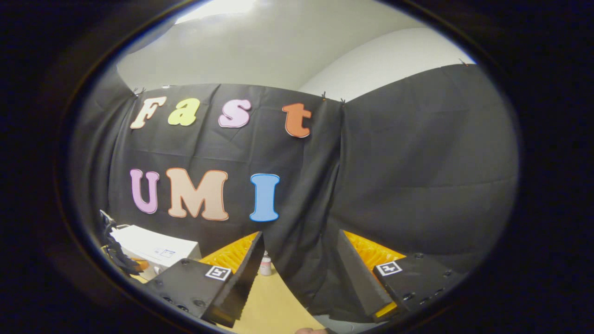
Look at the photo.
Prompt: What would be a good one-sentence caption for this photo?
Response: Colorful letters spelling "Fast UMI" hang on a black curtain behind an open gripper.

Prompt: Is the point seen at (265, 264) less than 130cm from the camera?
Response: yes

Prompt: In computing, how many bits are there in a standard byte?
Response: Eight bits

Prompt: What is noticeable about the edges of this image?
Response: Dark, with a round fisheye border

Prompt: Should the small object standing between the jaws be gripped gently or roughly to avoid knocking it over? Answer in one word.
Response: Gently

